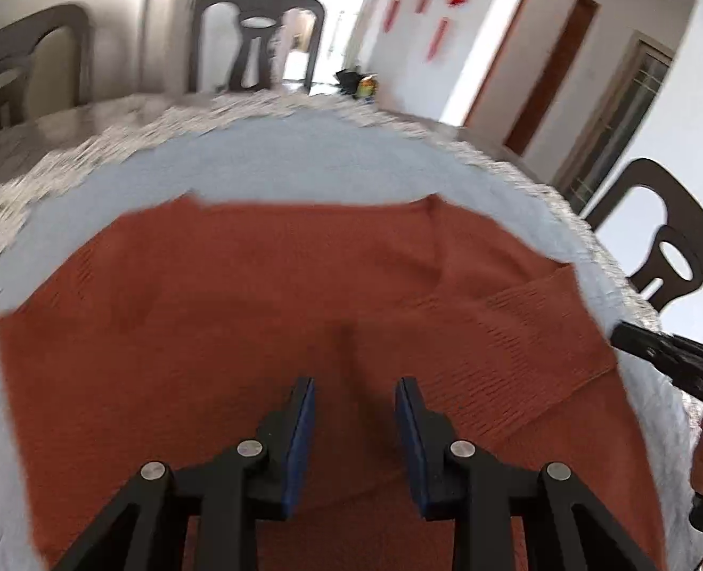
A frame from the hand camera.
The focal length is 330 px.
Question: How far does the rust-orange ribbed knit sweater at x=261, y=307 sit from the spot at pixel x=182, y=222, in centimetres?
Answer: approximately 7.2 centimetres

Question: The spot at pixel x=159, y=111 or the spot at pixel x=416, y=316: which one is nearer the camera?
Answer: the spot at pixel x=416, y=316

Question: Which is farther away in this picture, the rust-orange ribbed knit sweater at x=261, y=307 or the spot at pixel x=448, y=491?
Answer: the rust-orange ribbed knit sweater at x=261, y=307

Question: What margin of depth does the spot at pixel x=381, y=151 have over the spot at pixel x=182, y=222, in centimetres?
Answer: approximately 15.3 centimetres

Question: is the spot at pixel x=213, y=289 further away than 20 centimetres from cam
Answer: no

